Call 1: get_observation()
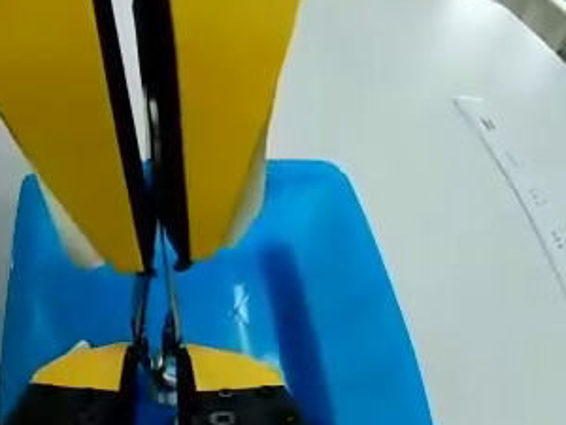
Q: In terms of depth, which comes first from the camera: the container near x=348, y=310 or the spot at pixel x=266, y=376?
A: The spot at pixel x=266, y=376.
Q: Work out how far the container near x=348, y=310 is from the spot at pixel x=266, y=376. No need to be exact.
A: 6 cm.
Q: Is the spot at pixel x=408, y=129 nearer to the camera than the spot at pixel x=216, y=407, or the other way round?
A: The spot at pixel x=216, y=407.
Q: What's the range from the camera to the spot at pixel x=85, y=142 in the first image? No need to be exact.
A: 5 cm.
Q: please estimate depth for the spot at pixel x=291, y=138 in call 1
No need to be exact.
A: 25 cm.
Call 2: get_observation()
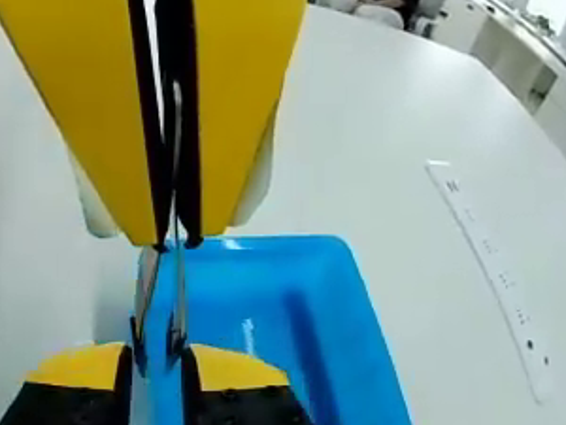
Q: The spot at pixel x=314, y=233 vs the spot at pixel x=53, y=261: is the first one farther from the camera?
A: Yes.
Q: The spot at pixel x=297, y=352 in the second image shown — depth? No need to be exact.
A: 24 cm.
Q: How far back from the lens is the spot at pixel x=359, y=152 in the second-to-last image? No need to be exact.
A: 26 cm.
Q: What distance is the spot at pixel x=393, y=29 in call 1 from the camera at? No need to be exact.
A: 42 cm.
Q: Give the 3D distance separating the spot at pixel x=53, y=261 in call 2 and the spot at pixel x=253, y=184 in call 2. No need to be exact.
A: 20 cm.
